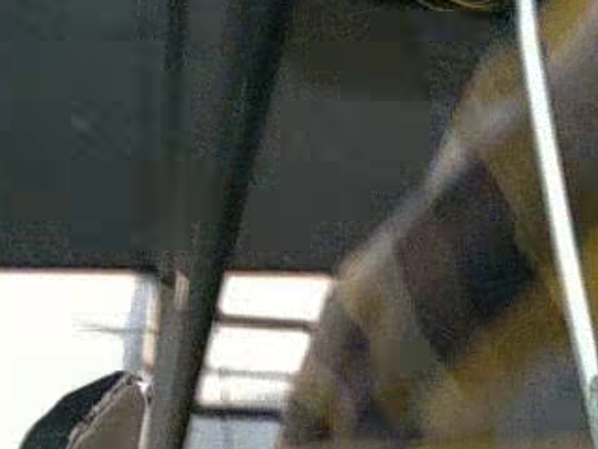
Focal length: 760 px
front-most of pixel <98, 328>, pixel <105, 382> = pixel <105, 382>
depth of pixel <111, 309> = 90 cm
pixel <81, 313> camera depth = 89 cm
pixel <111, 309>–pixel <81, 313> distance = 3 cm
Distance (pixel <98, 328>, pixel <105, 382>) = 80 cm
